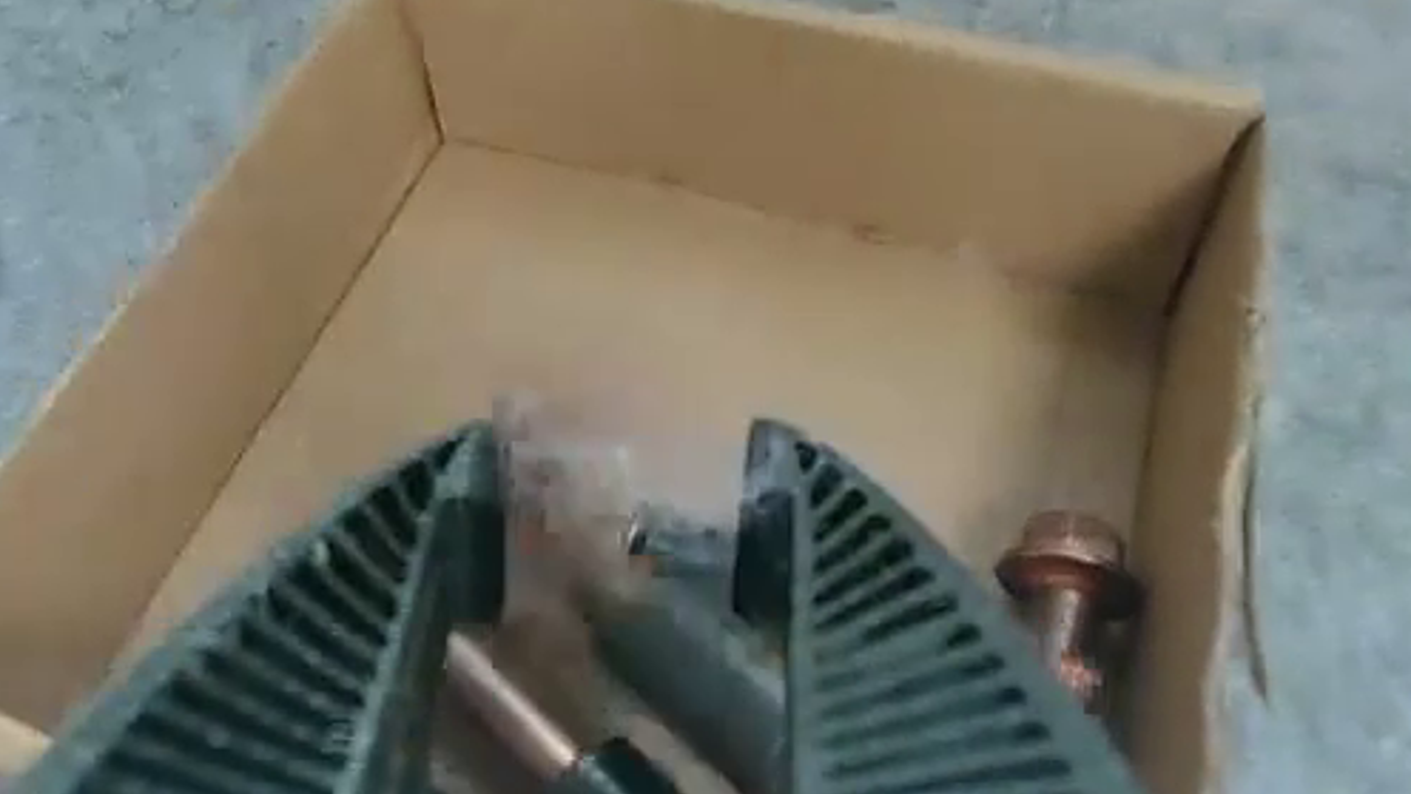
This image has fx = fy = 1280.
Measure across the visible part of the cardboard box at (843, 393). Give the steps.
Physical size ~ 16.0 cm
Edge pixels: (95, 347), (1248, 418)
Apparent size = sqrt((1248 - 95)**2 + (418 - 347)**2) = 1155 px
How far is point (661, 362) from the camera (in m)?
0.233
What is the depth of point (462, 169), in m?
0.265
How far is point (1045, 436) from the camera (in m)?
0.217
